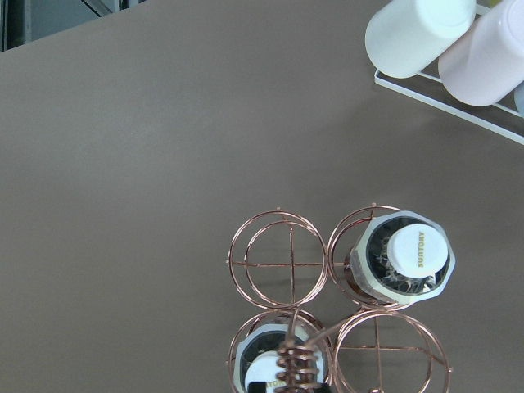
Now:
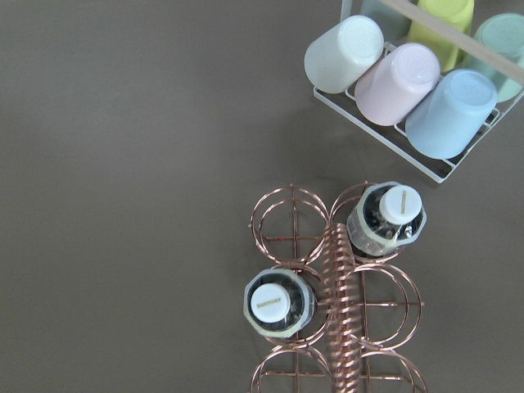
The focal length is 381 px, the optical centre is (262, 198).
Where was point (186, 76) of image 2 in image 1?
[223, 37]
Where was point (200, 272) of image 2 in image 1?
[295, 246]
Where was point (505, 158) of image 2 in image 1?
out of view
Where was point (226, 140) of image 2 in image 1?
[286, 96]
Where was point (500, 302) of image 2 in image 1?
out of view
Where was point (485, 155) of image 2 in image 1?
out of view
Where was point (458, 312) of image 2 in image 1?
out of view
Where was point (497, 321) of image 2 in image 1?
out of view
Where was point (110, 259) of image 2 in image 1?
[195, 252]
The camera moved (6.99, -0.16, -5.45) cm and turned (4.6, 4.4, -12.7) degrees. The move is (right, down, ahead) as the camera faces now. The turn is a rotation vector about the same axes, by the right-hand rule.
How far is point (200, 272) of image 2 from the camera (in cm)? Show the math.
Same point in image 1: (295, 246)
Lens distortion: small
With the camera's turn undone = (295, 246) rotated by (-4.6, -4.4, 12.7) degrees = (251, 280)
Parallax in x = 251 - 200 = 51 px
Pixels from centre = 251 - 262 = -11 px
Depth = (focal length * move right - pixels from centre * move ahead) / parallax = (381 * 6.99 - (-11) * (-5.45)) / 51 = (2663.19 - 59.95) / 51 = 2603.24 / 51 = 51.0 cm
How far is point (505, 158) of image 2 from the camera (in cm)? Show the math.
Same point in image 1: out of view, so can't triangulate
Depth by eye: about 51.2 cm
